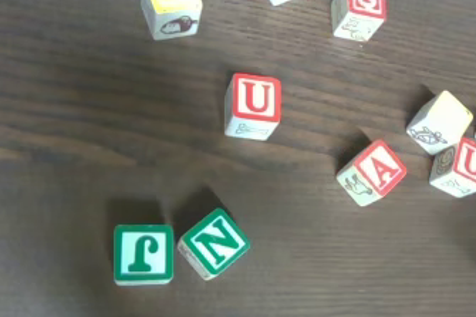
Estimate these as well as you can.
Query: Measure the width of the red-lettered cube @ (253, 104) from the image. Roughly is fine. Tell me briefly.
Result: The breadth of the red-lettered cube @ (253, 104) is about 0.03 m.
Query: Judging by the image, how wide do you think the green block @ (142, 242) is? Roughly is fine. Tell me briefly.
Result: Side to side, the width of the green block @ (142, 242) is about 0.03 m.
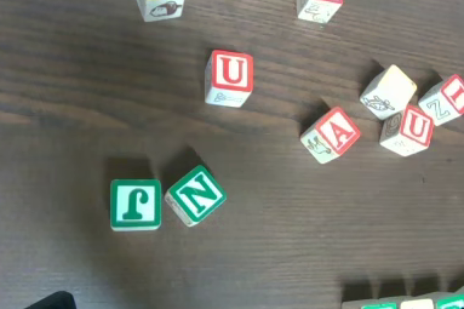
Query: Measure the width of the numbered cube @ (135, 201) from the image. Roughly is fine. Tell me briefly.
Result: The breadth of the numbered cube @ (135, 201) is about 0.03 m.
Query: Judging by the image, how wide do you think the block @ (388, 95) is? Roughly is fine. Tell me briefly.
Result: Side to side, the width of the block @ (388, 95) is about 0.04 m.
